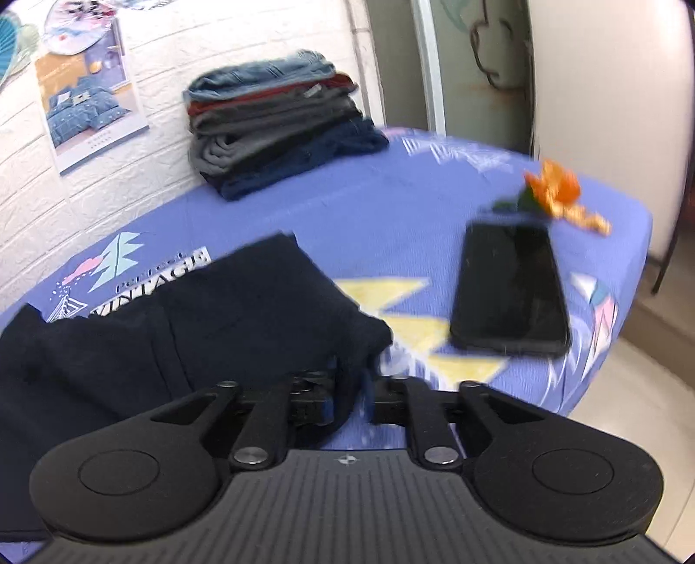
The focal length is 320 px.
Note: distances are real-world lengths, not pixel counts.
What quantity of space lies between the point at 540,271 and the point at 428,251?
91mm

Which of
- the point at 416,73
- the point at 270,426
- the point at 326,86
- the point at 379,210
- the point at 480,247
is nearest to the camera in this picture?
the point at 270,426

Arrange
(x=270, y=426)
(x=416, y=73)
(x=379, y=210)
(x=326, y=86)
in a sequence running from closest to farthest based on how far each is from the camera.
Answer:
1. (x=270, y=426)
2. (x=379, y=210)
3. (x=326, y=86)
4. (x=416, y=73)

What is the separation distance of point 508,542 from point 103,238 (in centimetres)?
65.1

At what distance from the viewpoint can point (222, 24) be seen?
1.303ft

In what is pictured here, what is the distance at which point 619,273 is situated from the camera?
0.183 meters

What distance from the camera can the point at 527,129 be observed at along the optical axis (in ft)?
2.948

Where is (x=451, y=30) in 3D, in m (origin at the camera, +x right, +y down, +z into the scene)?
(0.254, -0.640, 0.587)

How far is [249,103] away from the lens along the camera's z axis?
0.372 meters

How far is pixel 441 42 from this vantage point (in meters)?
0.596

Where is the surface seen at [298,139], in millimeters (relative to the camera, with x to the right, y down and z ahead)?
(-76, -217, 437)

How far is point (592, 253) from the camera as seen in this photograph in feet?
0.665

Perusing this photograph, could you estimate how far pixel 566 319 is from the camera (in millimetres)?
159

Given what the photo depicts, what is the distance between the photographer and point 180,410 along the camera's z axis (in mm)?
72

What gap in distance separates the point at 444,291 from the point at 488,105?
84.2cm

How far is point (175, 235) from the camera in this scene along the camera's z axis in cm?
38.8

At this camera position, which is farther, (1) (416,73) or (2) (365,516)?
(1) (416,73)

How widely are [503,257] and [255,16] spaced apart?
58.8 cm

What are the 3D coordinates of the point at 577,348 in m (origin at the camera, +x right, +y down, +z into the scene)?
(0.130, 0.035, 0.150)

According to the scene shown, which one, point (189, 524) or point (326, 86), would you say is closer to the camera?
point (189, 524)

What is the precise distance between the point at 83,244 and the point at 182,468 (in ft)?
2.008

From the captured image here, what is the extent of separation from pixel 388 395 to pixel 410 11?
2.717 feet

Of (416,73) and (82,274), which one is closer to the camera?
(82,274)
